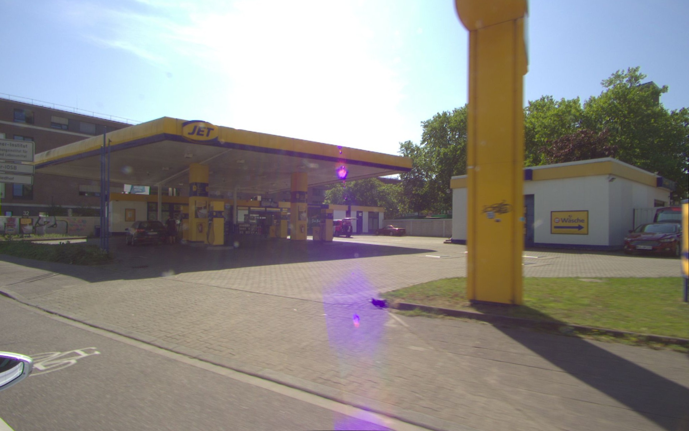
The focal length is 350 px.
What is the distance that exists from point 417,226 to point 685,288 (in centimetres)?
3684

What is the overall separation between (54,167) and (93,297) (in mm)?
21548

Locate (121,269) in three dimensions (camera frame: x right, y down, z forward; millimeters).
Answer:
(-7313, 1476, 11520)

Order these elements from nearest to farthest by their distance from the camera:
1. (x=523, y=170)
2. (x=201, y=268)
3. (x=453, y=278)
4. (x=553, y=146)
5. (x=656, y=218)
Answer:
(x=523, y=170) < (x=453, y=278) < (x=201, y=268) < (x=656, y=218) < (x=553, y=146)

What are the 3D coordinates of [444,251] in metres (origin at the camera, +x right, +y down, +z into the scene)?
(5.29, 1.49, 18.80)

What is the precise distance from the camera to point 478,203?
595cm

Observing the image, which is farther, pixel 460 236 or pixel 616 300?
pixel 460 236

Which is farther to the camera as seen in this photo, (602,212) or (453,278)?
(602,212)

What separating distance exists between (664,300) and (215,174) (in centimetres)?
2497

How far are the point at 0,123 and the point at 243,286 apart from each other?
59.4 meters

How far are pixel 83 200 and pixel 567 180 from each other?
6246 centimetres

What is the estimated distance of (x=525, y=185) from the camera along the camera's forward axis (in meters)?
5.52

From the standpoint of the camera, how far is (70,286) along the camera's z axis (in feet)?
28.8

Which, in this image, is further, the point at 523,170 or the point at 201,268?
the point at 201,268

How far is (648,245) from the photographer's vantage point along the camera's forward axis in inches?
593

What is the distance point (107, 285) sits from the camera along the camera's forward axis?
28.8 feet

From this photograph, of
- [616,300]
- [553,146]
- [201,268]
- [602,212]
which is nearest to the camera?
[616,300]

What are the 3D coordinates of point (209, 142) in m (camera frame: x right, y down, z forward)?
(-5.72, -3.23, 14.84)

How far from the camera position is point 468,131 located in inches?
232

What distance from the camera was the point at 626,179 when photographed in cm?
1895

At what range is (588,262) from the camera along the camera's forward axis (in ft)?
44.4

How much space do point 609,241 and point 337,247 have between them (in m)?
13.7

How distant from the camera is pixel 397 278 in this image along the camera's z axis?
9989 mm
